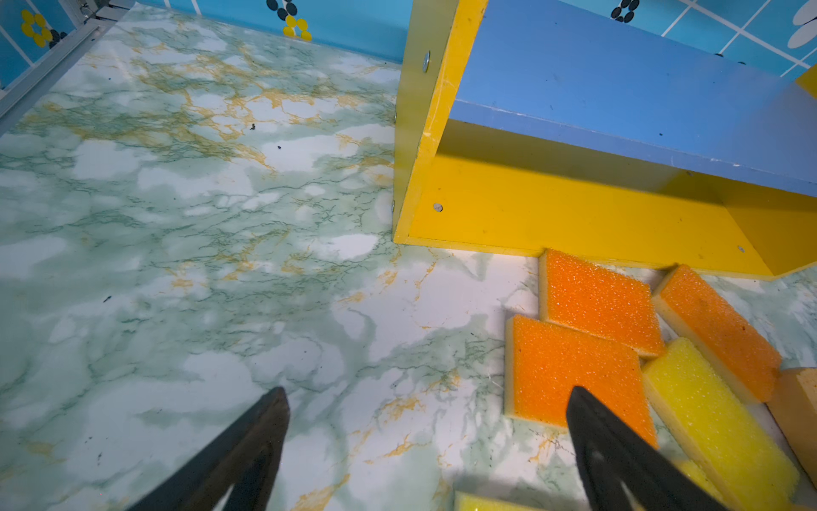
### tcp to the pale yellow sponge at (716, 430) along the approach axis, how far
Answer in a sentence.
In the gripper's forward direction, the gap from the tips to the pale yellow sponge at (716, 430) measures 8.0 centimeters.

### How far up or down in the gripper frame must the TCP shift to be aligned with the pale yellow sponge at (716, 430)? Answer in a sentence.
The TCP, moving up or down in the gripper's frame to center on the pale yellow sponge at (716, 430), needs to go 14.9 centimeters down.

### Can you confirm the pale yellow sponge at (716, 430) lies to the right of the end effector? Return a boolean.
True

